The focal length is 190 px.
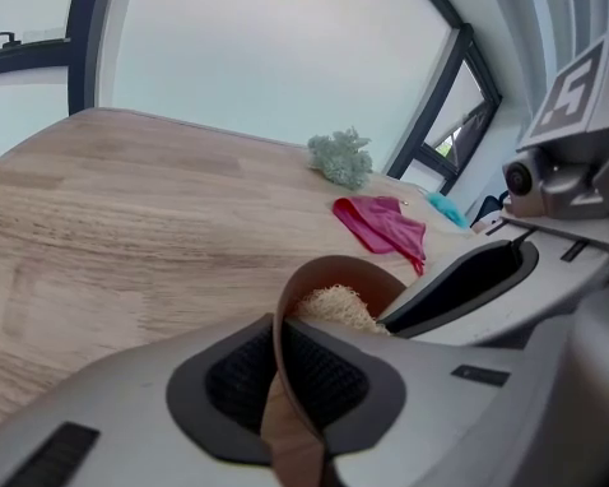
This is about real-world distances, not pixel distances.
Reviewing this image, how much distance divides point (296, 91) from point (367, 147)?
0.54 m

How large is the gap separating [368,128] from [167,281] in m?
1.13

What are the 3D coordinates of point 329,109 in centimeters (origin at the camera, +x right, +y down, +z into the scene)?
(13.3, -61.5, 76.3)

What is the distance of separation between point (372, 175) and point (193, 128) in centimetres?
53.6

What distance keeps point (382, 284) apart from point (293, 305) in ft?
0.26

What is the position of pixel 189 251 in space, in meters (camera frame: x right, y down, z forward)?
(-0.090, 0.009, 0.135)

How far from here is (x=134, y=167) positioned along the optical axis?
164mm

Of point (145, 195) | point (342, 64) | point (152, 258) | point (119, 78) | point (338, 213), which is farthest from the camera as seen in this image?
point (342, 64)

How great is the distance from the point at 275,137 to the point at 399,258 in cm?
75.3

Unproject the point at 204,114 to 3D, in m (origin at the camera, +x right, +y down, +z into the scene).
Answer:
(-0.383, -0.503, 0.579)

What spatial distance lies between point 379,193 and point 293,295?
0.43 m

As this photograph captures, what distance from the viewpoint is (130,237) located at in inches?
4.51

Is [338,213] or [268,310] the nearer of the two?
[268,310]

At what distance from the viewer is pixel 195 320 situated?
10.6cm

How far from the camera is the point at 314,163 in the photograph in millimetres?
384

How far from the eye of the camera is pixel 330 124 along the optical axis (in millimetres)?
825

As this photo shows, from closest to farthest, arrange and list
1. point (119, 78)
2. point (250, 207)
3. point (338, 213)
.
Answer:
point (250, 207), point (338, 213), point (119, 78)

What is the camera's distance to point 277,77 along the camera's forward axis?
22.79 inches

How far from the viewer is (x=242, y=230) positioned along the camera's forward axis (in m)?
0.18

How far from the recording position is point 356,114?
0.83 m

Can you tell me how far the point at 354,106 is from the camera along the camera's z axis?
2.613 feet

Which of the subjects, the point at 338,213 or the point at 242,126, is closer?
the point at 338,213

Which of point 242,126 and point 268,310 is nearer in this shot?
point 268,310
